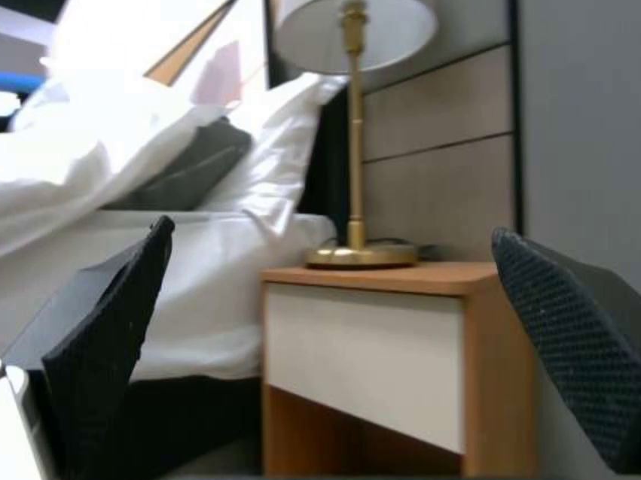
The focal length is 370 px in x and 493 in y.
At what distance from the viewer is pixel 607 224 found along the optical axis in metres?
0.62

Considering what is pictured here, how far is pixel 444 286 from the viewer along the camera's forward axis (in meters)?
0.46

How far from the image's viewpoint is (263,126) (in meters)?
0.85

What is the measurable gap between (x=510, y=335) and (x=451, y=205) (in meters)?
0.27

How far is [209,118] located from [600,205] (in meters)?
0.71

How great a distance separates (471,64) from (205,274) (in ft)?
2.00

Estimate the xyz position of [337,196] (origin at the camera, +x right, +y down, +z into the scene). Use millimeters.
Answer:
(42, -82, 930)

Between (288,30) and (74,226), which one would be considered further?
(288,30)

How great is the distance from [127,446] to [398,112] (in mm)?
743

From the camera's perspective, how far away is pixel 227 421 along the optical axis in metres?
0.69

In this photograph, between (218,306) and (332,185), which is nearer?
(218,306)

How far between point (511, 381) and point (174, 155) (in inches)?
25.15

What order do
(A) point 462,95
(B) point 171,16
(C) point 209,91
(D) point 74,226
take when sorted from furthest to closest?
1. (B) point 171,16
2. (C) point 209,91
3. (A) point 462,95
4. (D) point 74,226

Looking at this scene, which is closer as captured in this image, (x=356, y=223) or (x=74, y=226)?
(x=74, y=226)

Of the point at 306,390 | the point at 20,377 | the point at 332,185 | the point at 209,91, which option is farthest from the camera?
the point at 209,91

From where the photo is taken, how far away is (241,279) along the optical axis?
67.7cm

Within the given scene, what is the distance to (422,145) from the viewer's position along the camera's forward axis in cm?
83.3

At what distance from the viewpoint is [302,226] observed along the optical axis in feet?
2.69

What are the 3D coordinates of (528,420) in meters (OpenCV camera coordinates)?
(0.367, 0.241, 0.656)

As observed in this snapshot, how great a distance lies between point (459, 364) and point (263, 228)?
1.352ft

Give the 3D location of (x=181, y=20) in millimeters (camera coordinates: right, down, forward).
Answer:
(-629, -741, 1620)

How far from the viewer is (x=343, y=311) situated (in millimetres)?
571

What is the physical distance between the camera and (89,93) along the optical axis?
1.898 feet
